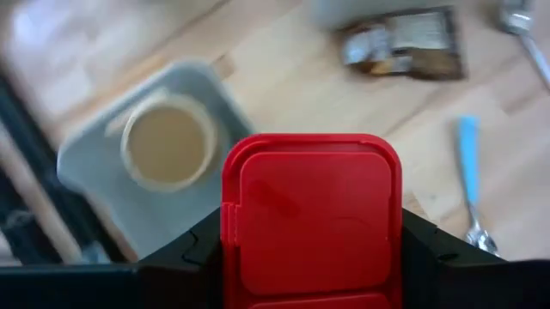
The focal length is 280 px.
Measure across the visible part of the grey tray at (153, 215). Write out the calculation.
True size ~ 14.1 cm
Edge pixels: (100, 204), (234, 104)
Apparent size = sqrt((234 - 100)**2 + (204 - 104)**2) = 167 px
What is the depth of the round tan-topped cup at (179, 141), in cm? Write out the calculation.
True size ~ 6.1 cm
Edge pixels: (123, 160), (216, 129)
Apparent size = sqrt((216 - 123)**2 + (160 - 129)**2) = 98 px
Depth = focal length * true size / apparent size = 280 * 6.1 / 98 = 17.4 cm
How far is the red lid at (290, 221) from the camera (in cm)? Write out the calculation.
True size ~ 4.6 cm
Edge pixels: (222, 221), (400, 221)
Apparent size = 400 - 222 = 178 px
Depth = focal length * true size / apparent size = 280 * 4.6 / 178 = 7.2 cm
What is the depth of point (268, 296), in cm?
6.7
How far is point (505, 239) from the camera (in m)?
0.281
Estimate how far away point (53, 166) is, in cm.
27.0
